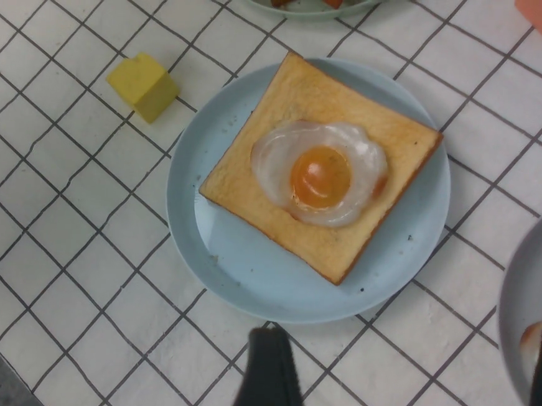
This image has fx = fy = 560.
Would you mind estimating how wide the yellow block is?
0.05m.
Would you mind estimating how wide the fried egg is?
0.09m.
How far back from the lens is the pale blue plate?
0.39m.
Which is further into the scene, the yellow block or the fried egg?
The yellow block.
